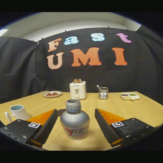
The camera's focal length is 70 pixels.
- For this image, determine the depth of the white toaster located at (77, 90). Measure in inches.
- approximately 23.4 inches
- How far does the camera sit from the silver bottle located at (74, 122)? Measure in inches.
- approximately 5.4 inches
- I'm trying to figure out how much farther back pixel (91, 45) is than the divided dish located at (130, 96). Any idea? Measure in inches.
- approximately 12.0 inches
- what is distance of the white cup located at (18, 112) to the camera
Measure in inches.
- approximately 8.2 inches
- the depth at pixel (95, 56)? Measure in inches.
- approximately 33.4 inches
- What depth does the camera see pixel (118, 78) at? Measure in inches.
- approximately 32.4 inches
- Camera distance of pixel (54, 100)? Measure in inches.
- approximately 22.3 inches
